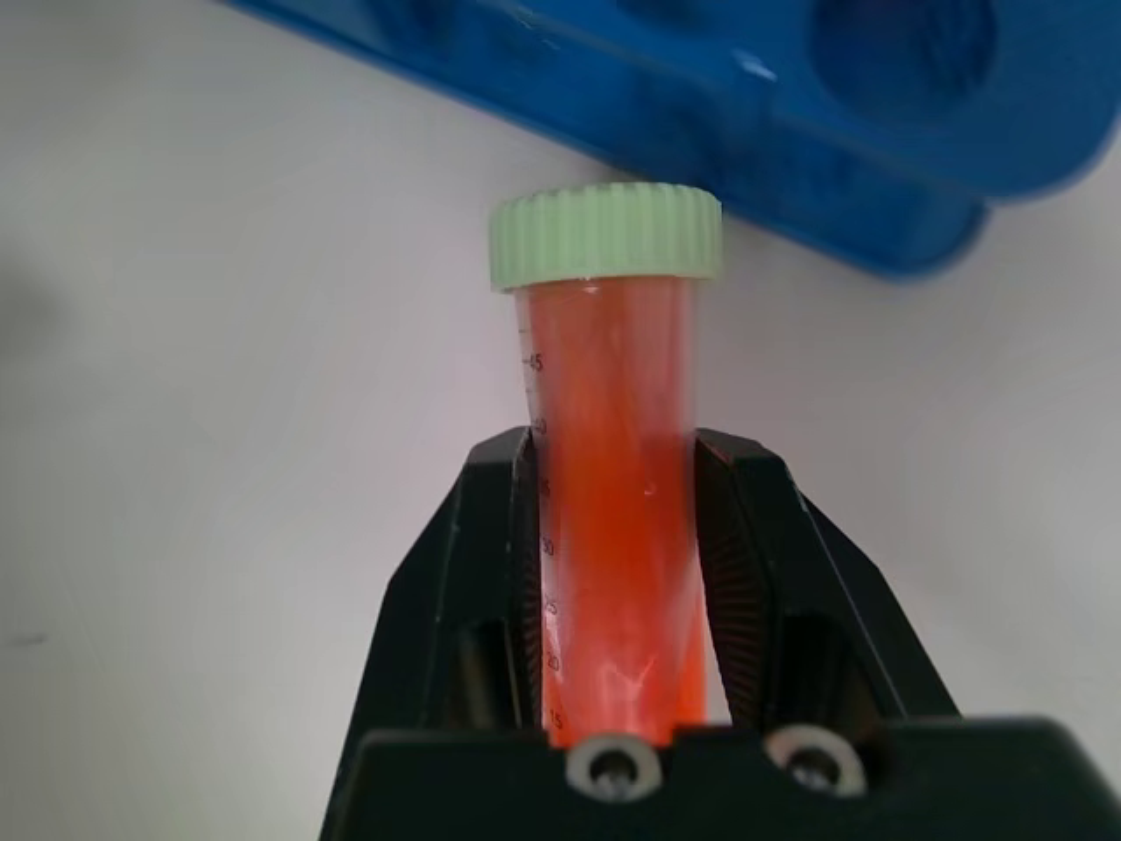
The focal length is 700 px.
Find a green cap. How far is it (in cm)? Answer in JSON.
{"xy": [605, 228], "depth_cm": 8.2}
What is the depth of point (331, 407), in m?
0.150
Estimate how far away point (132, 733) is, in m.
0.150
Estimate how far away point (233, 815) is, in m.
0.148
